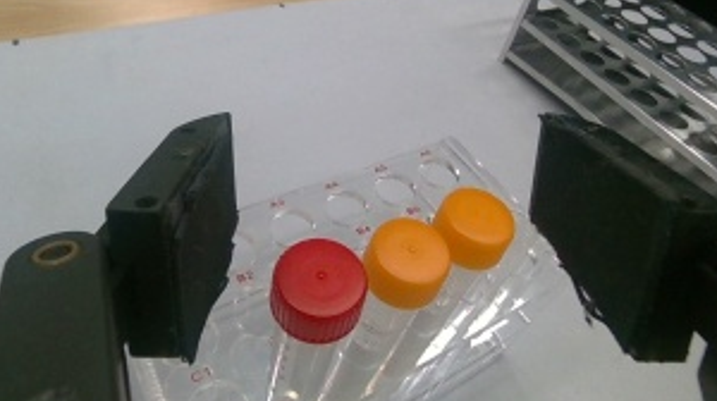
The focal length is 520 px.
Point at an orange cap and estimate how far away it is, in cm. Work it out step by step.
Pixel: (407, 261)
Endpoints: (387, 301), (426, 224)
Size in pixels = sqrt((426 - 387)^2 + (301 - 224)^2) = 86 px
Physical size: about 2.2 cm
Distance = focal length * physical size / size in pixels = 520 * 2.2 / 86 = 13.3 cm
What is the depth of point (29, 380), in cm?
4.8
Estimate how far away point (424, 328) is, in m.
0.170
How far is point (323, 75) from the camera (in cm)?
37.8
